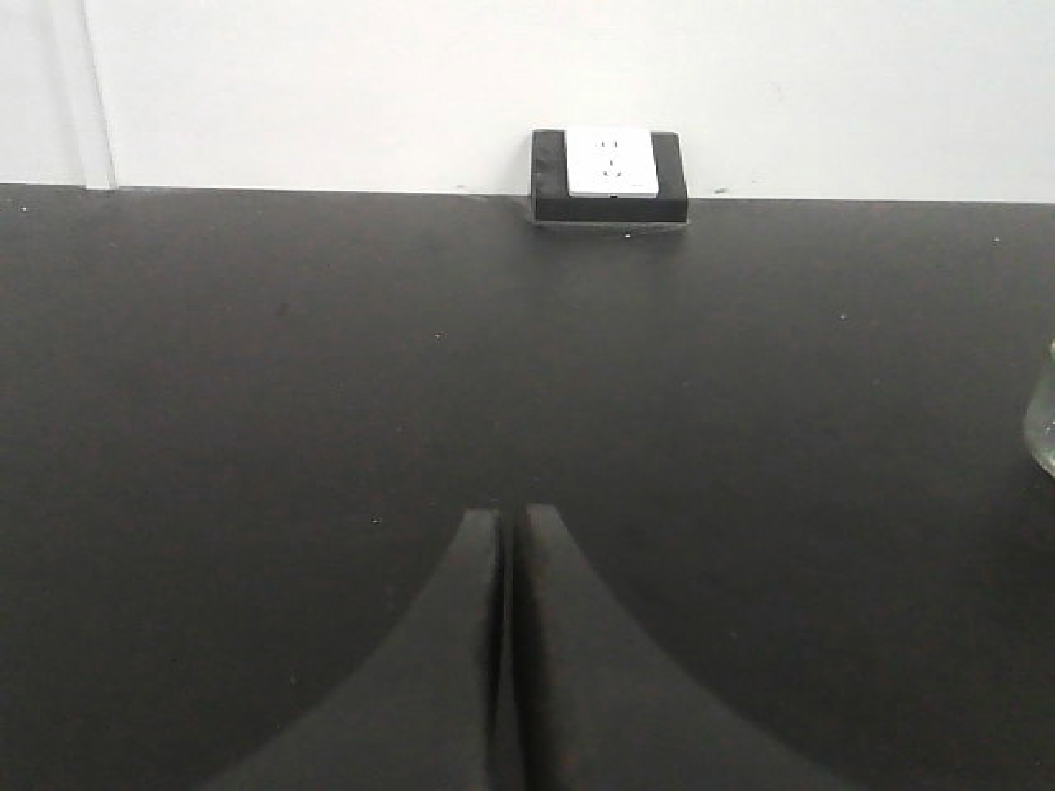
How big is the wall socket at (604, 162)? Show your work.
Physical size ≈ 8.5 cm
Opposite edges: (567, 162), (655, 162)
Size in the image = 655 - 567 = 88 px
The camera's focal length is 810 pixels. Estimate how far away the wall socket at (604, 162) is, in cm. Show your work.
Depth = focal length * physical size / size in the image = 810 * 8.5 / 88 = 78.2 cm
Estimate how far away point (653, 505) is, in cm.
38.5
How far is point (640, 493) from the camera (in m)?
0.393
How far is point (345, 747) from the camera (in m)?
0.062
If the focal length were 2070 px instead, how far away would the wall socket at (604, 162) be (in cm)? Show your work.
Depth = focal length * physical size / size in the image = 2070 * 8.5 / 88 = 199.9 cm
